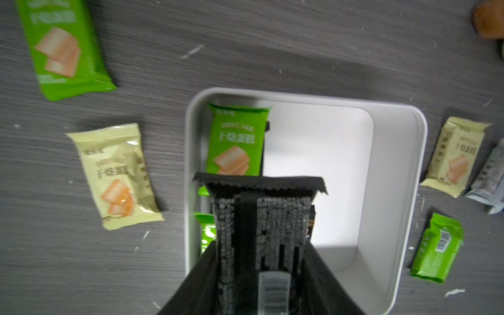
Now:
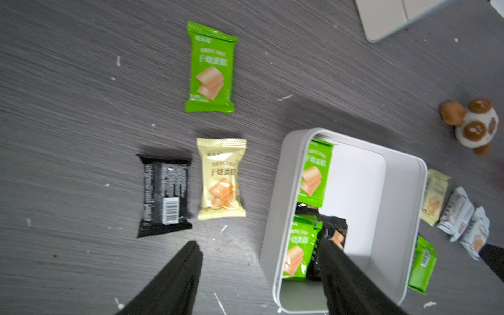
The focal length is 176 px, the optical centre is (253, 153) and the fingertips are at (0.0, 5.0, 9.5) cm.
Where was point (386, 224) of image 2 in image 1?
[374, 206]
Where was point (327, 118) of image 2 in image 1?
[266, 69]
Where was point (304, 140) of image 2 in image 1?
[191, 112]
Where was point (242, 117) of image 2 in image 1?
[134, 93]
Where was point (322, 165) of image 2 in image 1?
[248, 142]
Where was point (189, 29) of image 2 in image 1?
out of view
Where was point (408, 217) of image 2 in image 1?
[401, 197]
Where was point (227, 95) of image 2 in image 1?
[91, 66]
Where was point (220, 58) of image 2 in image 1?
[63, 11]
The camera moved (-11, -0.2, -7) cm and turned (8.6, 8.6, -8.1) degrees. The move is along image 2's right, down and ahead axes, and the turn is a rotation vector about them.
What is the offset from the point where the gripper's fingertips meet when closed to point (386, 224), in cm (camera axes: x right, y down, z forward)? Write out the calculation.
Match in image 1: (374, 206)
Lens distortion: small
With the camera's turn undone = (374, 206) rotated by (-8.6, -8.6, 8.1) degrees = (335, 245)
Shift in x = 335 - 386 = -51 px
Pixels from centre = 335 - 253 = 82 px
Depth = (focal length * move right - pixels from centre * move ahead) / shift = (176 * (-11) - 82 * (-7)) / (-51) = (-1936 - (-574)) / (-51) = -1362 / (-51) = 26.7 cm
Right of the camera ≈ 20.1 cm
Down from the camera ≈ 10.1 cm
Offset = (right, down, depth) - fingertips = (20.1, 10.1, 26.7) - (0.0, 5.0, 9.5) = (20.1, 5.1, 17.2) cm
Between the fingers? no
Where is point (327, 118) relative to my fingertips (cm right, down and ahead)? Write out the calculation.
Match in image 1: (266, 69)
Lens distortion: small
With the camera's turn undone = (266, 69) rotated by (-8.6, -8.6, 8.1) degrees = (249, 100)
Shift in x = 249 - 327 = -78 px
Pixels from centre = 249 - 253 = -4 px
Depth = (focal length * move right - pixels from centre * move ahead) / shift = (176 * (-11) - (-4) * (-7)) / (-78) = (-1936 - 28) / (-78) = -1964 / (-78) = 25.2 cm
Right of the camera ≈ 10.6 cm
Down from the camera ≈ -4.7 cm
Offset = (right, down, depth) - fingertips = (10.6, -4.7, 25.2) - (0.0, 5.0, 9.5) = (10.6, -9.7, 15.7) cm
Between the fingers? no
